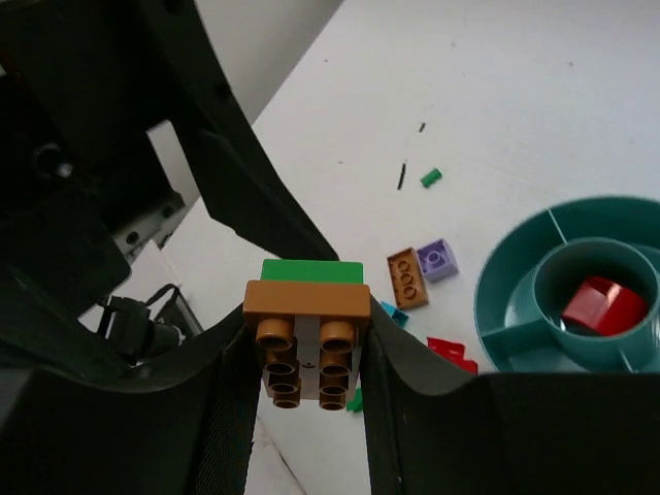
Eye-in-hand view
closest to cam between the spot at (309, 41) and the spot at (163, 276)? spot at (163, 276)
Please estimate how far the spot at (622, 80) lies from the spot at (309, 41). In cm, please. 64.5
Camera-wise, the spot at (530, 22) or the spot at (621, 203), which is closer? spot at (621, 203)
need distance the spot at (530, 22) to the spot at (188, 386)
In cm, please. 58.8
Could you estimate how far the spot at (471, 28) is from the camera (cm)? 54.5
The spot at (188, 386) or the spot at (622, 80): which one is nearer the camera? spot at (188, 386)
Not the pixel distance, the real one: how far is the spot at (163, 276) from the spot at (621, 203) (cm)? 69.6
